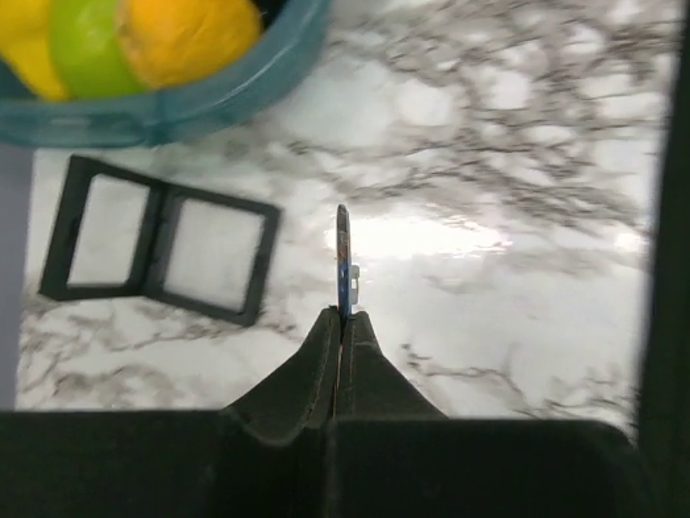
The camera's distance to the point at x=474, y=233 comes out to 27 centimeters.
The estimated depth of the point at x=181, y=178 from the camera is 31 centimeters.
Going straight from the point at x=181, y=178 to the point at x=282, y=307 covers 10 centimeters.
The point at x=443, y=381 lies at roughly 27 centimeters from the camera.
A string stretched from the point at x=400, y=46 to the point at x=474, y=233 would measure 11 centimeters.
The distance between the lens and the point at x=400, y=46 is 28 centimeters.
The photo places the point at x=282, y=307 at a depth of 29 centimeters.
